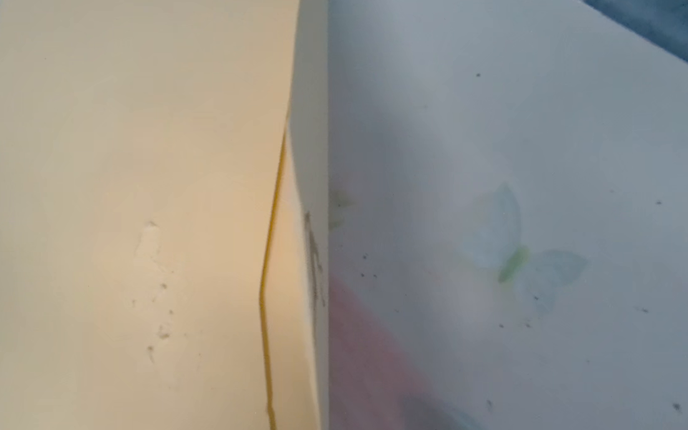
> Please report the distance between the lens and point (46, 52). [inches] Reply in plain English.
The depth of point (46, 52) is 6 inches.
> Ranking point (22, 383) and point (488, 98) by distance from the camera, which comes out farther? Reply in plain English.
Of point (22, 383) and point (488, 98), the one sitting further away is point (488, 98).
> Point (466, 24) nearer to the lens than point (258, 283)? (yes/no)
No.
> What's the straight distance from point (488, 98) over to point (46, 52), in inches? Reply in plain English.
distance from point (488, 98) to point (46, 52) is roughly 6 inches
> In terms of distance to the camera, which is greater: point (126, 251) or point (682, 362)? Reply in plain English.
Between point (126, 251) and point (682, 362), the object deeper in the scene is point (682, 362).
